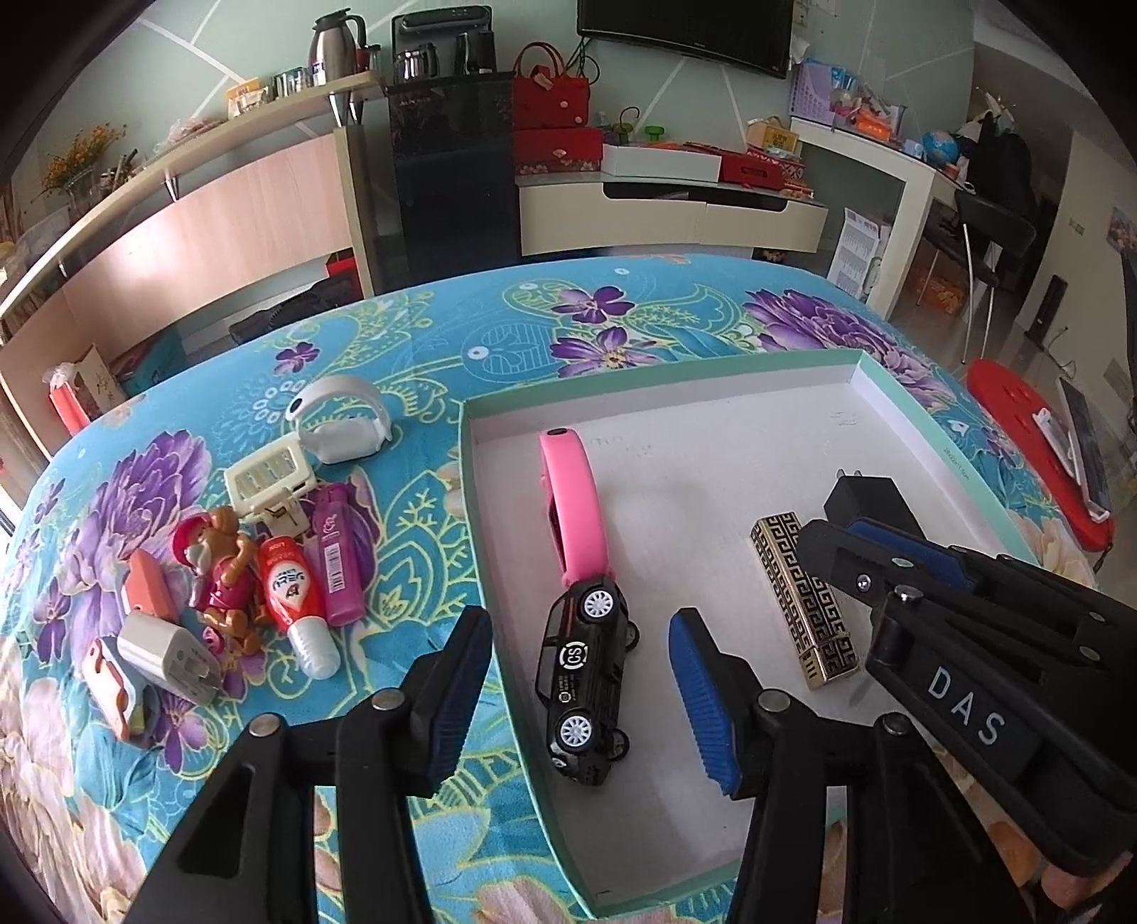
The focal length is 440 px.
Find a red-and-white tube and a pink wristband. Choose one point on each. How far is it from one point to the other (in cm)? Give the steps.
Red-and-white tube: pixel (295, 604), depth ≈ 15.7 cm
Pink wristband: pixel (572, 515), depth ≈ 15.1 cm
Difference in the image plane ≈ 12.7 cm
Depth difference = 15.7 - 15.1 = 0.6 cm
Distance = sqrt(difference in the image plane^2 + depth difference^2) = sqrt(12.7^2 + 0.6^2) = 12.7 cm
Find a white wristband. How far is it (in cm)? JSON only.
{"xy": [341, 423], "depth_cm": 23.2}
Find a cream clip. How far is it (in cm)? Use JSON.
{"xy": [270, 476], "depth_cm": 19.4}
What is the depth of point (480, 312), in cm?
31.8
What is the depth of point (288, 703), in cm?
14.4
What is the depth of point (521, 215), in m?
1.06
